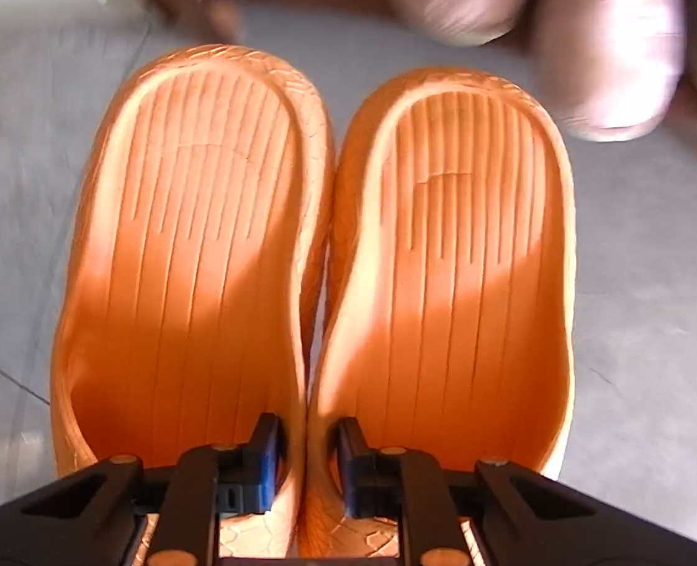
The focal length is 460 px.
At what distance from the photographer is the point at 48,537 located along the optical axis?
0.051 m

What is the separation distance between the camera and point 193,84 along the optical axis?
138 millimetres

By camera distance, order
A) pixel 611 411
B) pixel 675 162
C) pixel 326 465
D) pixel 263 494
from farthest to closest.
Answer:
1. pixel 611 411
2. pixel 675 162
3. pixel 326 465
4. pixel 263 494

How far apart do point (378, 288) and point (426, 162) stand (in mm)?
42

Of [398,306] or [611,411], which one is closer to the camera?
[398,306]

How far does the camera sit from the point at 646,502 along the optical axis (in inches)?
17.89

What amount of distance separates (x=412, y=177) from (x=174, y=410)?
104 millimetres

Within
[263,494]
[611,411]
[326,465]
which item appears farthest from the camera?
[611,411]

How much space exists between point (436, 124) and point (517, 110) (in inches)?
1.14

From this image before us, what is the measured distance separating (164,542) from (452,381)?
0.105 metres

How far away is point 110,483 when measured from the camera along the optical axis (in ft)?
0.235

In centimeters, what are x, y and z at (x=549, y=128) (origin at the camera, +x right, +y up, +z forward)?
(6.8, 5.3, 14.1)

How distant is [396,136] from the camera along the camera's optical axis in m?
0.141

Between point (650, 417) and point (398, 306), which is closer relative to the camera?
point (398, 306)

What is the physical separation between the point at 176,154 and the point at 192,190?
1.4 cm

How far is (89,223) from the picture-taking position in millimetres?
132

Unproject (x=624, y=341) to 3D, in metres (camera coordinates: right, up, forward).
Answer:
(0.327, -0.062, 0.477)

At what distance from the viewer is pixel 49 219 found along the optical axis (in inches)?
22.81

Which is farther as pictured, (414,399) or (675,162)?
(675,162)

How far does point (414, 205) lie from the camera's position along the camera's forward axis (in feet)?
0.468

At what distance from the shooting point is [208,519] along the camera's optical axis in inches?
2.51

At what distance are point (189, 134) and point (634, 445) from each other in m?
0.571

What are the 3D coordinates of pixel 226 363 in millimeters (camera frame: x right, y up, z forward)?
(-37, -24, 136)
